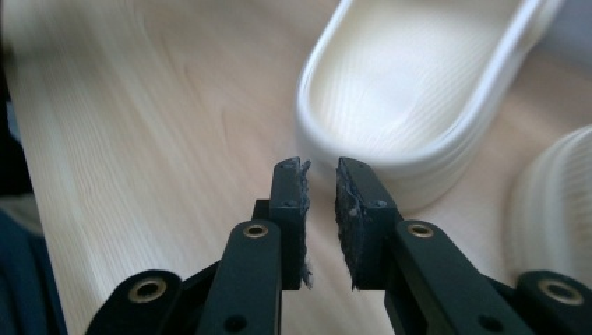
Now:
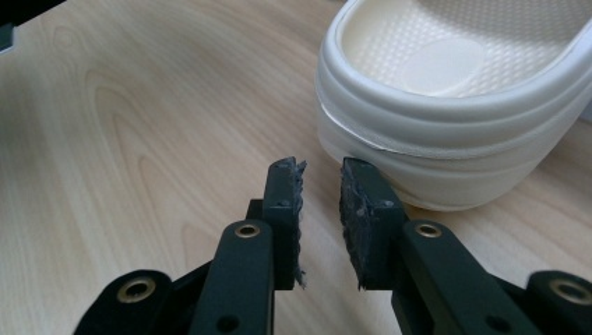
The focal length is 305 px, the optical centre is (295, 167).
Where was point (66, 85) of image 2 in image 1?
[117, 14]
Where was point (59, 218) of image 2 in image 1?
[122, 108]
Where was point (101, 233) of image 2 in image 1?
[157, 118]
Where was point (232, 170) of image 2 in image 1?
[261, 76]
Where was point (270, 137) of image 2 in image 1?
[291, 54]
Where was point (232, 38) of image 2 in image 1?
out of view
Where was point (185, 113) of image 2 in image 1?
[221, 36]
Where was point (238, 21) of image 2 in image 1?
out of view
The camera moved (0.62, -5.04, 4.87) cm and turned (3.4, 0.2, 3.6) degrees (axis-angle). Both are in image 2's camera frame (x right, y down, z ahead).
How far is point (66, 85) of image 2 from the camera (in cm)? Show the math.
Same point in image 1: (117, 14)
Lens distortion: small
Without the rotation = (117, 14) rotated by (-3.4, -0.2, -3.6) degrees = (112, 47)
Disparity in x = 112 - 66 = 46 px
Pixels from centre = 112 - 295 = -183 px
Depth = (focal length × move right - pixels from centre × move ahead) / disparity = (305 × 0.62 - (-183) × 4.87) / 46 = (189.1 - (-891.21)) / 46 = 1080.31 / 46 = 23.5 cm
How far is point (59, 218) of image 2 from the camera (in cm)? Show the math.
Same point in image 1: (122, 108)
Lens distortion: small
Without the rotation = (122, 108) rotated by (-3.4, -0.2, -3.6) degrees = (119, 137)
Disparity in y = 137 - 218 = -81 px
Pixels from centre = 137 - 167 = -30 px
Depth = (focal length × move down - pixels from centre × move ahead) / disparity = (305 × (-5.04) - (-30) × 4.87) / (-81) = (-1537.2 - (-146.1)) / (-81) = -1391.1 / (-81) = 17.2 cm
